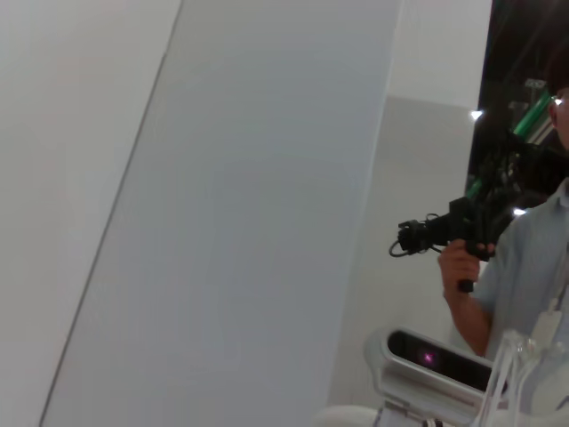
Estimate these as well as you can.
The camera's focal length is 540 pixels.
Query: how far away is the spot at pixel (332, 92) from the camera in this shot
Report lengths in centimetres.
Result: 90.6 cm
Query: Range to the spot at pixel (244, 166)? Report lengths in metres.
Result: 0.859 m
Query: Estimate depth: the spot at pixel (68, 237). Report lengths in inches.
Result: 28.2 in
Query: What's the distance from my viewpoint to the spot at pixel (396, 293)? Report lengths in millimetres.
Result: 1861 mm
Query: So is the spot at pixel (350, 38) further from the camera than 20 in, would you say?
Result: Yes
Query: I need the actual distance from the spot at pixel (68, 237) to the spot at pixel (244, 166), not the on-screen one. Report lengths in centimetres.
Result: 28.4 cm
